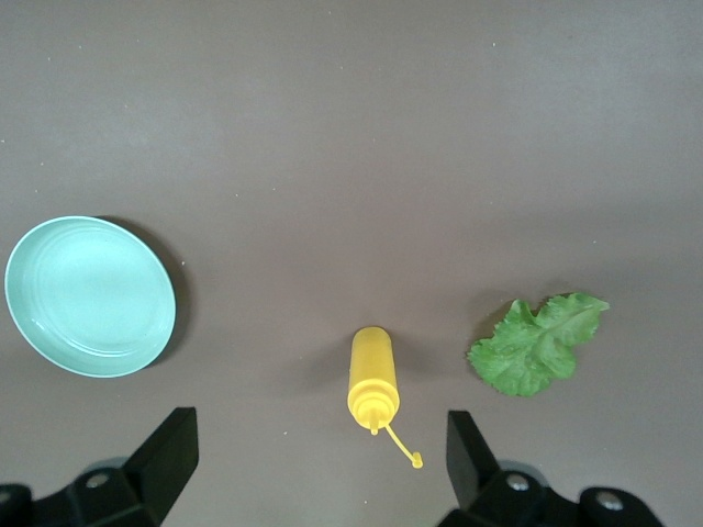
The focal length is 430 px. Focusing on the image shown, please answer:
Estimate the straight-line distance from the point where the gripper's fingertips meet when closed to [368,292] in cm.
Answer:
34.2

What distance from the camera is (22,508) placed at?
0.097 meters

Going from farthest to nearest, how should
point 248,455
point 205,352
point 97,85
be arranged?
1. point 248,455
2. point 205,352
3. point 97,85

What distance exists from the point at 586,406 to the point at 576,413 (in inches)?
0.58

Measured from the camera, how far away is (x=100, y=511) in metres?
0.094

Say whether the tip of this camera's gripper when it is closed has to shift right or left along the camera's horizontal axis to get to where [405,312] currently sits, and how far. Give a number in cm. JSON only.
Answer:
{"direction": "right", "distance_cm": 7.3}

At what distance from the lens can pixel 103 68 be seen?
448 millimetres

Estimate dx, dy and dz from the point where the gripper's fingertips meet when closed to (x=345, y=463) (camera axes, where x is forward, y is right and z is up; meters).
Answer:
(0.402, -0.001, -0.206)

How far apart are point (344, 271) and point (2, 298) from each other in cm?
42.4

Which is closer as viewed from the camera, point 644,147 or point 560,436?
point 644,147

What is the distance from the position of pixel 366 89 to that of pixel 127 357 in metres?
0.423

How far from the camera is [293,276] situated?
50.1cm

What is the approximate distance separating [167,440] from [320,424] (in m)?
0.454

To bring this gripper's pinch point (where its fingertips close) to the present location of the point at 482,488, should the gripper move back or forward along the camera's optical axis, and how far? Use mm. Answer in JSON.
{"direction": "back", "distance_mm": 53}

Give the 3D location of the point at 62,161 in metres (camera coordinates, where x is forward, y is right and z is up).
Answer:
(0.474, -0.329, 0.117)

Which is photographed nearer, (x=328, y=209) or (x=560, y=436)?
(x=328, y=209)

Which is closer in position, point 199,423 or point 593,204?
point 593,204

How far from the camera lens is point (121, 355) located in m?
0.522

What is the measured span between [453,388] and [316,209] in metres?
0.279

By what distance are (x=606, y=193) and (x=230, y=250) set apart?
43.0cm

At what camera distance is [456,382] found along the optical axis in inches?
20.94

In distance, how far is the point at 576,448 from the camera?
21.71 inches

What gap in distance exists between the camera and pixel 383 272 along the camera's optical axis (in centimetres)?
49.7

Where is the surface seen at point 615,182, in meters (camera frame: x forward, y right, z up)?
(0.464, 0.288, 0.091)

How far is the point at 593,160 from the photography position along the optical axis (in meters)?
0.458

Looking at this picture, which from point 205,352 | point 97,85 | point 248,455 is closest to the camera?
point 97,85

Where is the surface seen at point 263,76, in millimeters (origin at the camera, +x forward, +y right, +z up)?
(446, -96, 199)
